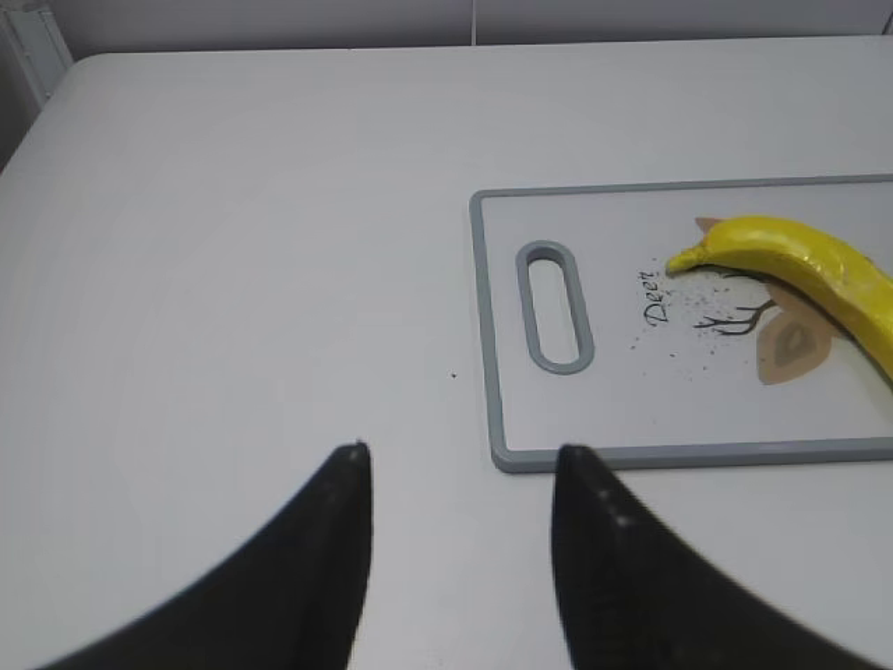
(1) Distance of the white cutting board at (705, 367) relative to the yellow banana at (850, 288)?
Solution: 9.7cm
